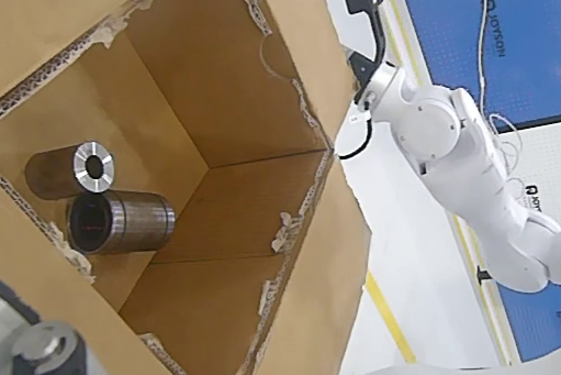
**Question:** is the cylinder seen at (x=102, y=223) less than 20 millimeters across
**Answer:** no

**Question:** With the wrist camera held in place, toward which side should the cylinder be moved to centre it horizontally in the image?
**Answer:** right

